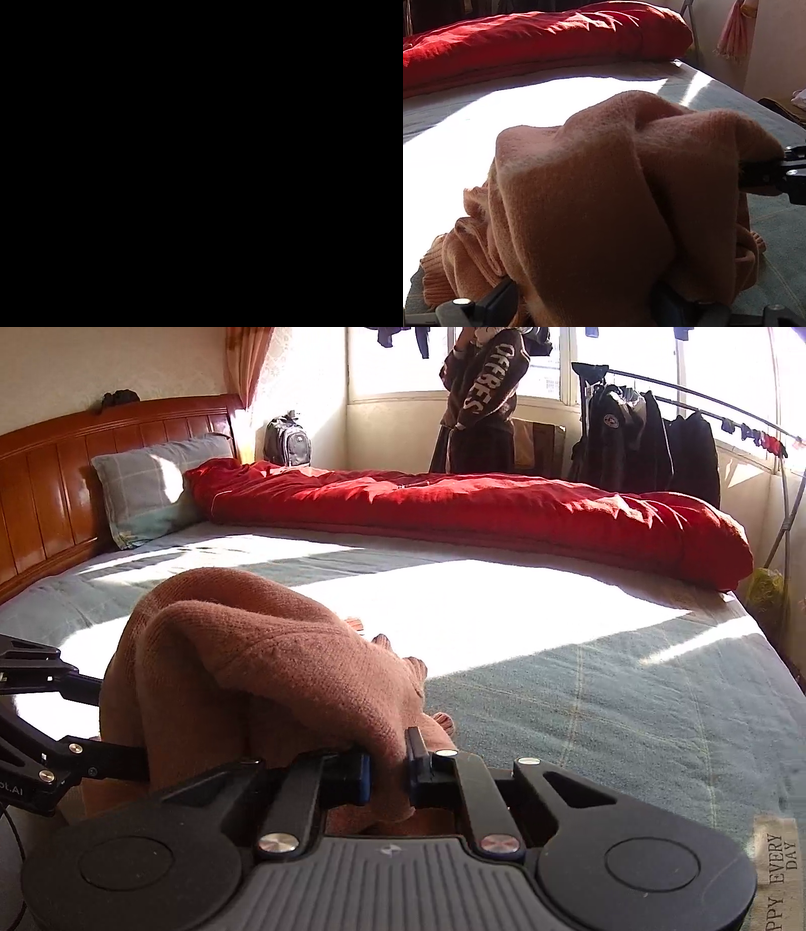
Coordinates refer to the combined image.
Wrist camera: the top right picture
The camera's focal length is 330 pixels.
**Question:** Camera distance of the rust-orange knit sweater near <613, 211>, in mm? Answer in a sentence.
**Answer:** Seen from the camera, the rust-orange knit sweater near <613, 211> lies at a depth of 122 millimetres.

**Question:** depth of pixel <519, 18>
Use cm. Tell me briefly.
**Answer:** Looking through the camera, pixel <519, 18> is about 99.0 centimetres away.

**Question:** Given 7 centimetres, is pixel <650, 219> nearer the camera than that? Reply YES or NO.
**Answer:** NO.

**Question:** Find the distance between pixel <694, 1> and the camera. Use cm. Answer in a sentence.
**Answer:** Relative to the camera, pixel <694, 1> sits at a depth of 239.2 centimetres.

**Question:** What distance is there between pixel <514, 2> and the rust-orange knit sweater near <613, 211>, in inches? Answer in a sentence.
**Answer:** The actual distance between pixel <514, 2> and the rust-orange knit sweater near <613, 211> is close to 71.3 inches.

